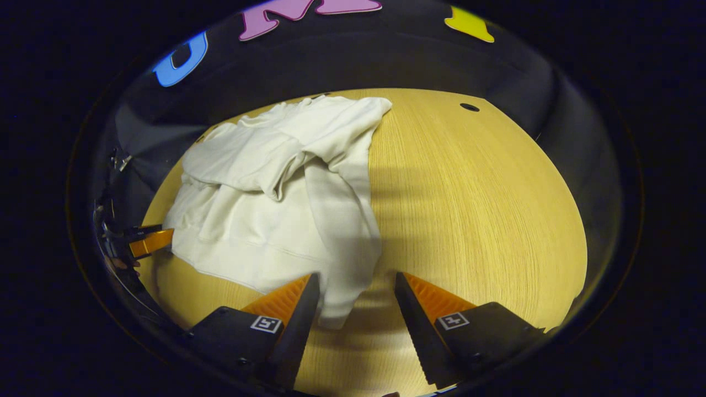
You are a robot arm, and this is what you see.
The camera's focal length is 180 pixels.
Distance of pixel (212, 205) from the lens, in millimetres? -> 207 millimetres.
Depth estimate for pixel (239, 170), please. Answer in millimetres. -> 220 millimetres.
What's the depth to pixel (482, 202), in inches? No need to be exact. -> 7 inches.
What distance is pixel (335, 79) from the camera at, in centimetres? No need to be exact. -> 40 centimetres.
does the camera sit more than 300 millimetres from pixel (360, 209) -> No.
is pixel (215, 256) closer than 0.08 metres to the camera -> No.
